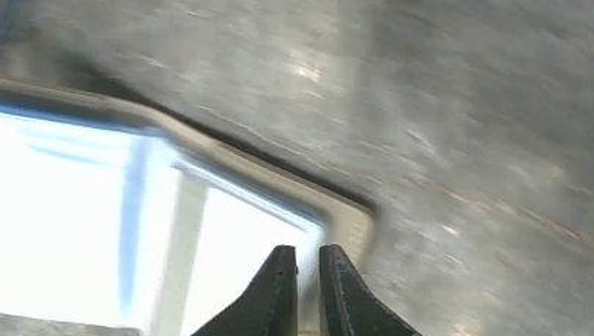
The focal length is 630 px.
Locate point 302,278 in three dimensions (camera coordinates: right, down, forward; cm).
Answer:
(0.2, 3.7, 21.0)

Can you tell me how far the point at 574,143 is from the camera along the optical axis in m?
0.16

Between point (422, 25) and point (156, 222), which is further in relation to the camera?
point (156, 222)

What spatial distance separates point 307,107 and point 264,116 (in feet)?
0.05

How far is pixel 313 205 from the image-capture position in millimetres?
207

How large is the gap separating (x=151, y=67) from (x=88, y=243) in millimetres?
72

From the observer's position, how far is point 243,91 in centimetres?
20.1

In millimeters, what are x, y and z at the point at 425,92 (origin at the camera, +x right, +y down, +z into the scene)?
(36, -21, 174)

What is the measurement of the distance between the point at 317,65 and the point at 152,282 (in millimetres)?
109

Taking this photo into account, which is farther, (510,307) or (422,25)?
(510,307)

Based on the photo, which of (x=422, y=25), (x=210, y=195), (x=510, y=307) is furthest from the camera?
(x=210, y=195)

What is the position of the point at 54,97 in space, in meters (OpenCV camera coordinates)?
(-0.083, -0.024, 0.218)

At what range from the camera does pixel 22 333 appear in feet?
1.07

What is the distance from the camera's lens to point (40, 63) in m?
0.24

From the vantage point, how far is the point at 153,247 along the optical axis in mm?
231

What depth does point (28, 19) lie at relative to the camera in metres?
0.23

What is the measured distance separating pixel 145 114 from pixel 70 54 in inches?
1.39

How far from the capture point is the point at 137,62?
215 millimetres

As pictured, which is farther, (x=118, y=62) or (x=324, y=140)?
(x=118, y=62)

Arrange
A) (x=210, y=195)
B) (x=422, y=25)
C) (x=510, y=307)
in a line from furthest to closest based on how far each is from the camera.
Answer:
(x=210, y=195), (x=510, y=307), (x=422, y=25)

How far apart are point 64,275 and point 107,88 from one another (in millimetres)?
76

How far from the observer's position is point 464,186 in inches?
7.11

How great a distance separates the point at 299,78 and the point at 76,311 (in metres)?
0.14
